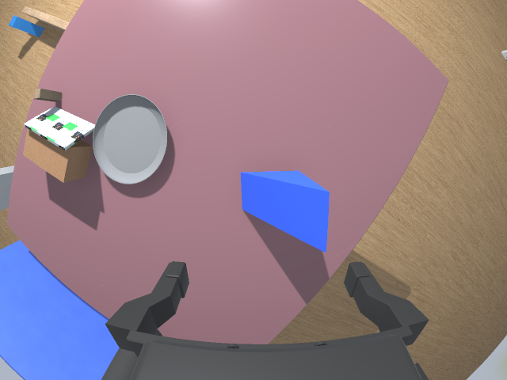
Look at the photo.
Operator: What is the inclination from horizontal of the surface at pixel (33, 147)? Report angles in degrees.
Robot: Approx. 0°
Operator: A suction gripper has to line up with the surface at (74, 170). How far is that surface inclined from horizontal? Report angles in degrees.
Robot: Approx. 90°
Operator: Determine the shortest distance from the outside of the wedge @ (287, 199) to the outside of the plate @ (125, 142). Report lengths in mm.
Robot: Approx. 120 mm
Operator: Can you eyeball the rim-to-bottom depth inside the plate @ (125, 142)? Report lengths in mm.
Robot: Approx. 12 mm
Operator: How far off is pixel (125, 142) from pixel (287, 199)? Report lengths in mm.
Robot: Approx. 282 mm
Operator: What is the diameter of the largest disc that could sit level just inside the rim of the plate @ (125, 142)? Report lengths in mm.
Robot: Approx. 144 mm
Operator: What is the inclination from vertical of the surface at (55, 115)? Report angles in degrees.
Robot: Approx. 28°
